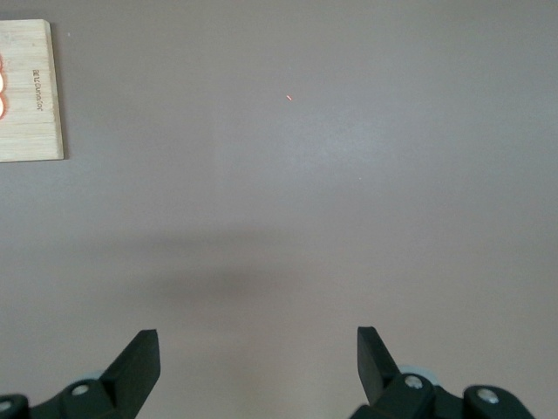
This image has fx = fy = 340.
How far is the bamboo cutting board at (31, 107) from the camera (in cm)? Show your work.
Physical span ≈ 23.7 cm
Edge pixels: (31, 20), (31, 160)
Span in pixels = 160 - 20 = 140 px
Distance = focal length × physical span / span in pixels = 340 × 23.7 / 140 = 57.6 cm
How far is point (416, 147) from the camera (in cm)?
61.5
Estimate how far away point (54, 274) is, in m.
0.634
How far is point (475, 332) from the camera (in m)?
0.648
